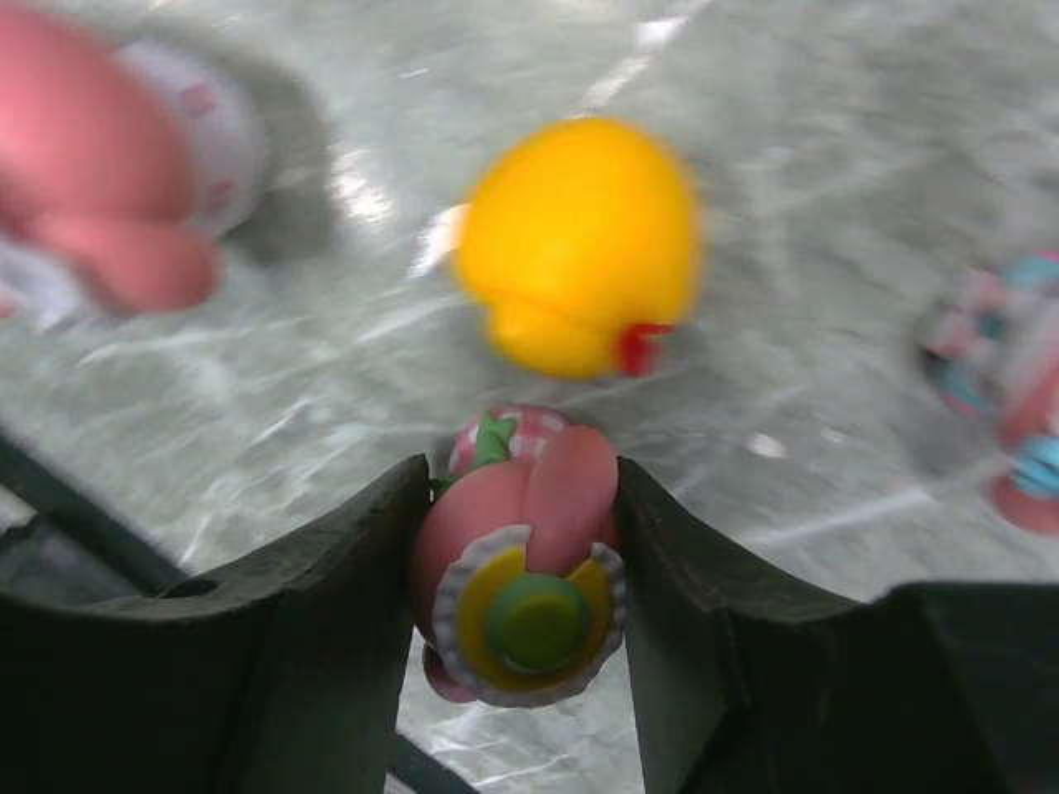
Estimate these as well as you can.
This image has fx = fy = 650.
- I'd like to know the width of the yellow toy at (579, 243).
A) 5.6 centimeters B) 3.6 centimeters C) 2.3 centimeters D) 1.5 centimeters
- B
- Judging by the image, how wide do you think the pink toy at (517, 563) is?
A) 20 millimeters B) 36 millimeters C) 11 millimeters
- B
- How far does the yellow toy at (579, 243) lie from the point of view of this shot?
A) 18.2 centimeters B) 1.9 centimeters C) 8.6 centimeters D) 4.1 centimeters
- C
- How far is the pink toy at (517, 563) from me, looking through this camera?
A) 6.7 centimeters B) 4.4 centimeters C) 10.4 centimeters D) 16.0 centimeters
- C
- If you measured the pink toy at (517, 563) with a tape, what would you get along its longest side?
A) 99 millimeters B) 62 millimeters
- B
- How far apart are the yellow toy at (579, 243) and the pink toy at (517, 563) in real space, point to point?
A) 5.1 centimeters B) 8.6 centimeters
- A
